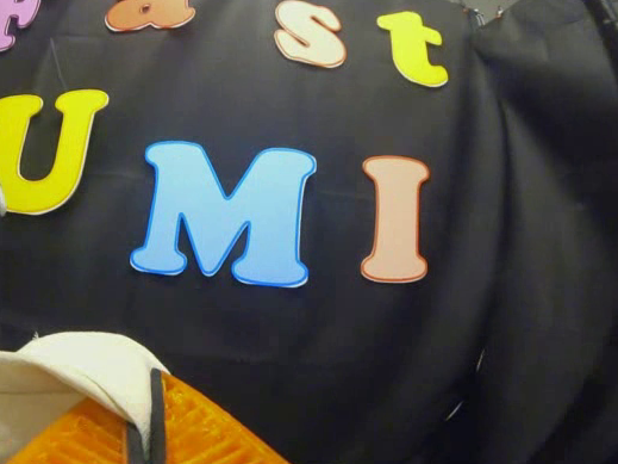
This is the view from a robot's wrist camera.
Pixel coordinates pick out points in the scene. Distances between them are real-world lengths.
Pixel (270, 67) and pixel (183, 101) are 23.0 cm apart.
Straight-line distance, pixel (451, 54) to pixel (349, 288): 80.2 cm.
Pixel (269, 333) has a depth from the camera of 73.0 cm.
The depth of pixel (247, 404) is 70.6 cm.
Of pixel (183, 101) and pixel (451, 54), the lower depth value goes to pixel (183, 101).
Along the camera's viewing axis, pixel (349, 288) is 79.4 cm out.
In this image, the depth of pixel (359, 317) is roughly 79.6 cm.
